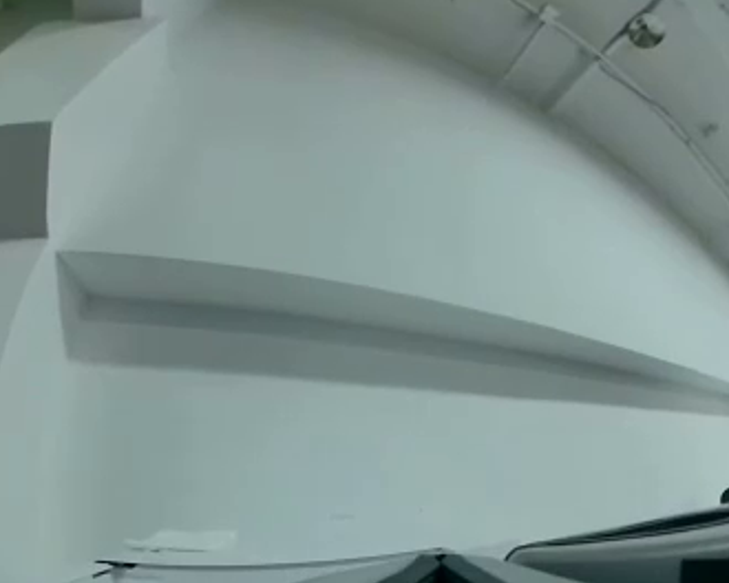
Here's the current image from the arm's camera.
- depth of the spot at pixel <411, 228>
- 32.6 inches
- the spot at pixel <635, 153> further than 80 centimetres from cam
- yep
